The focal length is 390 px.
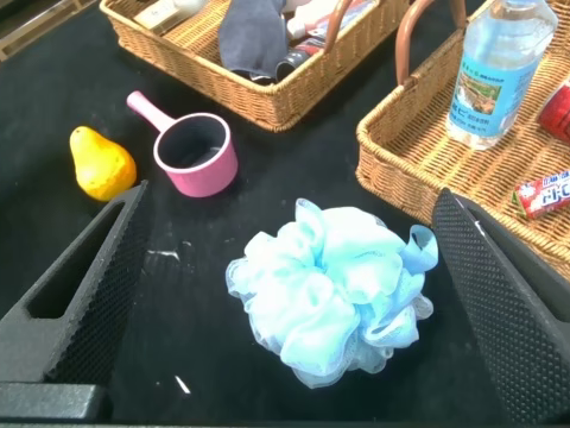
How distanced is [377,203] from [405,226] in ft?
0.125

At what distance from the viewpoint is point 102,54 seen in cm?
64.9

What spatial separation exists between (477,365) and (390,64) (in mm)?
381

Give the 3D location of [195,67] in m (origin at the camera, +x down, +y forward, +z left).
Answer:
(-0.195, 0.507, 0.120)

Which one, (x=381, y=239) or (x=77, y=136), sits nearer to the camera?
(x=381, y=239)

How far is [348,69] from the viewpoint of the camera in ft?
1.706

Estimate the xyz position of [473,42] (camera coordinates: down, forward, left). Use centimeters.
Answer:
(-14.6, 33.7, -16.0)

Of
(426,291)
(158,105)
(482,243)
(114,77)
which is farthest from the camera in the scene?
(114,77)

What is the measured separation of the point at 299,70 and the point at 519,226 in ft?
0.916

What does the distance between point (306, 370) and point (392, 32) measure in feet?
1.594

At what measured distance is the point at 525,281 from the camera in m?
0.089

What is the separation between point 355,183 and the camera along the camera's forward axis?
427 mm

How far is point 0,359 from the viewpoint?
0.223 ft

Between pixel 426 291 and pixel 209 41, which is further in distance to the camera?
pixel 209 41

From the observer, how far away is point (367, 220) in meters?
0.301

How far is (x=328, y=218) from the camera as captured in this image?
299 mm

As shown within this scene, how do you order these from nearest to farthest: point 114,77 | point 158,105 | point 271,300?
point 271,300
point 158,105
point 114,77

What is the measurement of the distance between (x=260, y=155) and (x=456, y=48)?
9.88 inches

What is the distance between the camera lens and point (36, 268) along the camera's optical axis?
42.6 centimetres

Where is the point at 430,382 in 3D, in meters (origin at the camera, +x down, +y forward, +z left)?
(0.134, 0.312, -0.116)

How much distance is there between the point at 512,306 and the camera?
0.288ft

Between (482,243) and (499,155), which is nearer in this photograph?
(482,243)

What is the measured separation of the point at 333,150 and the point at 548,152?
22.0 cm
